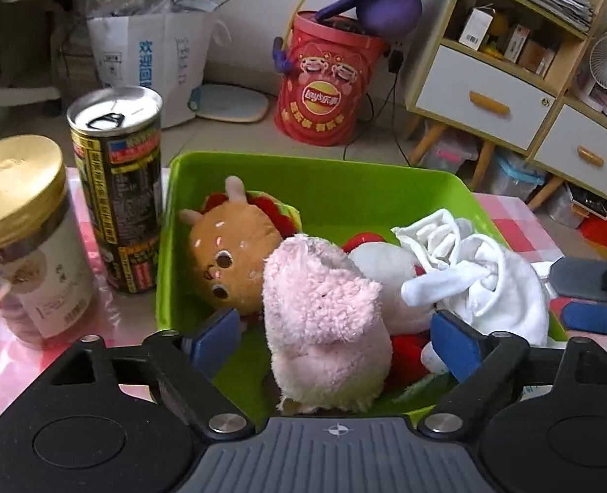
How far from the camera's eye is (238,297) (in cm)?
19.0

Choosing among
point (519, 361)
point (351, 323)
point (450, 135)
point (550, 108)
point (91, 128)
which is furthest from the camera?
point (450, 135)

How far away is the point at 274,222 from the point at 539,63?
3.331 feet

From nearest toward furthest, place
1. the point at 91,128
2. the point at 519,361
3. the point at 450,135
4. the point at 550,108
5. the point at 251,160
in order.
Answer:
the point at 519,361 → the point at 91,128 → the point at 251,160 → the point at 550,108 → the point at 450,135

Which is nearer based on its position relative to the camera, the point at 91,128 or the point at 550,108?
the point at 91,128

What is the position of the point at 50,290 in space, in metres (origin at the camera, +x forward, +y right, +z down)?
(0.166, -0.140, 0.025)

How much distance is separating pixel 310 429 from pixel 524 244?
0.405 metres

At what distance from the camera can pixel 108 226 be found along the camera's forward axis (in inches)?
7.38

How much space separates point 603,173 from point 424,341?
3.625 ft

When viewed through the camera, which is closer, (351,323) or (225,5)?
(351,323)

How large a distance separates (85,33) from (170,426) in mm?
1152

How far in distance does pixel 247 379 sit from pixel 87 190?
0.462 ft

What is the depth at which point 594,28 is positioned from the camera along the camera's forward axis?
568 millimetres

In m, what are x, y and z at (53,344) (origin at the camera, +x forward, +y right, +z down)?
(0.190, -0.163, 0.064)

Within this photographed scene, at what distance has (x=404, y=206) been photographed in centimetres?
32.4

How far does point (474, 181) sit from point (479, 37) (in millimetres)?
442

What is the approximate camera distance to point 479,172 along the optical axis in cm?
97.6

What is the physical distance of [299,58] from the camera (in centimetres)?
86.4

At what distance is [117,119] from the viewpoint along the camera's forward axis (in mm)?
155

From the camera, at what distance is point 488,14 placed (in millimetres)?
672

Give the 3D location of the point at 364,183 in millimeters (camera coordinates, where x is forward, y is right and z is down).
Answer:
(297, 50, -52)

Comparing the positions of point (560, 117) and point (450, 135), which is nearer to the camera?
point (560, 117)

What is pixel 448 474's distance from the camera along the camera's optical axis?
46 mm
